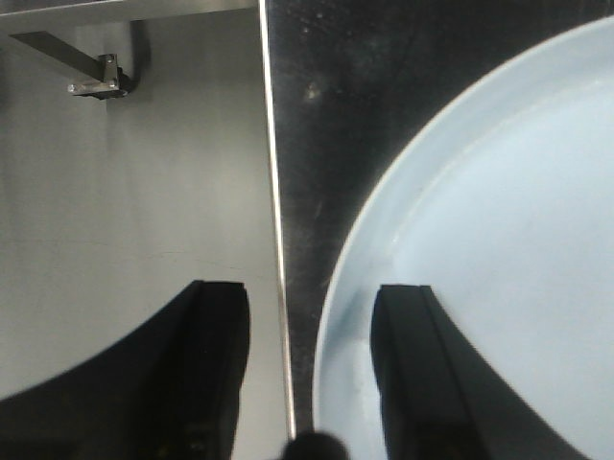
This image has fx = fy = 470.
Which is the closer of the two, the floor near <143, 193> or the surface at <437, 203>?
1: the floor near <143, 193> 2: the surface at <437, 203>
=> 2
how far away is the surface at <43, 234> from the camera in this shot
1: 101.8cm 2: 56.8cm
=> 1
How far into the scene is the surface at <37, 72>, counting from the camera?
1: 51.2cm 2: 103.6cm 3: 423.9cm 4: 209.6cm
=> 2
